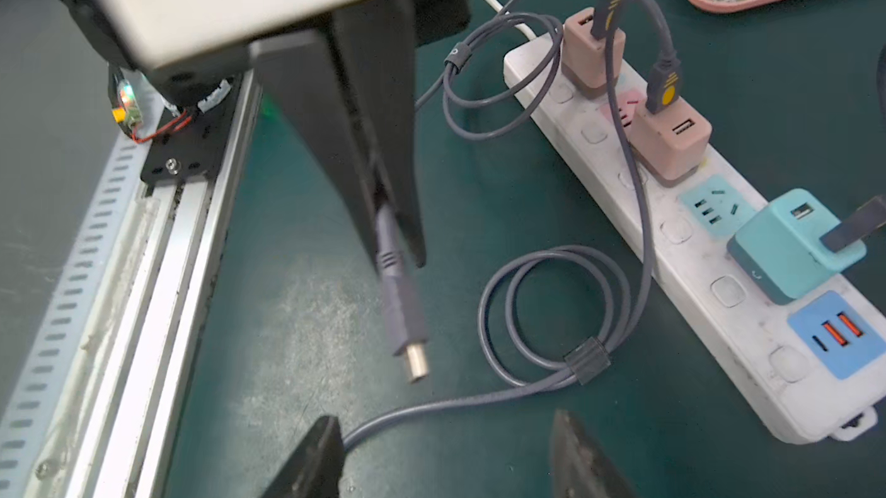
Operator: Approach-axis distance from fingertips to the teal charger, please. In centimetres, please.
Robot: About 12.6 centimeters
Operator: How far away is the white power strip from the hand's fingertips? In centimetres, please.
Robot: About 23.2 centimeters
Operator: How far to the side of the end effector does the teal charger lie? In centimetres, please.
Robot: 17.2 centimeters to the right
